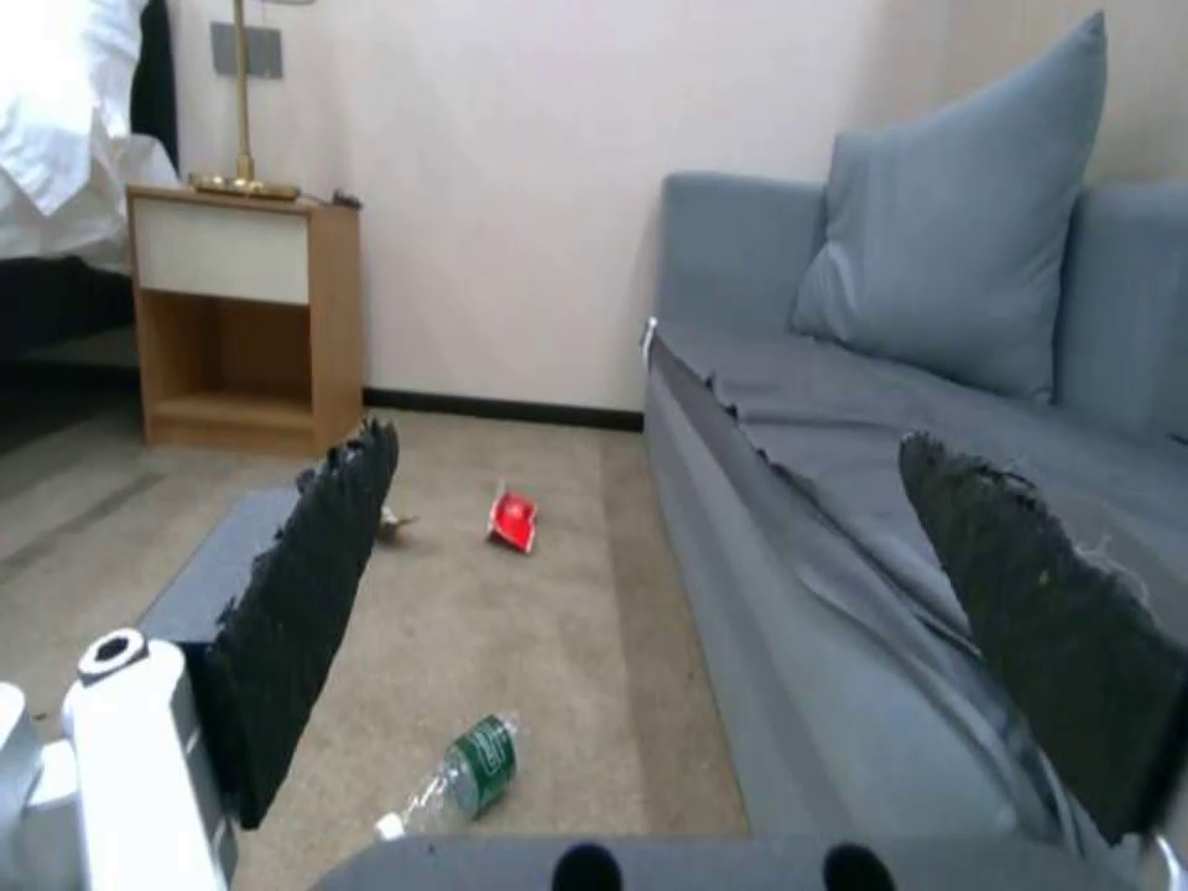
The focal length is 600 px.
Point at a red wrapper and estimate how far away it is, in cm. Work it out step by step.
Position in the image: (510, 517)
Opposite edges: (491, 512), (535, 527)
Size in pixels = √((535 − 491)² + (527 − 512)²) = 46 px
Physical size ≈ 9.3 cm
Distance = focal length × physical size / size in pixels = 600 × 9.3 / 46 = 121.3 cm
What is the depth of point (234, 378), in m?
1.659
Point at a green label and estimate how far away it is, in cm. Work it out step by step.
Position in the image: (489, 757)
Opposite edges: (471, 768), (515, 756)
Size in pixels = √((515 − 471)² + (768 − 756)²) = 46 px
Physical size ≈ 5.0 cm
Distance = focal length × physical size / size in pixels = 600 × 5.0 / 46 = 65.2 cm
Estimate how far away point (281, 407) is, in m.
1.483
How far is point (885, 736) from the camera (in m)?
0.379
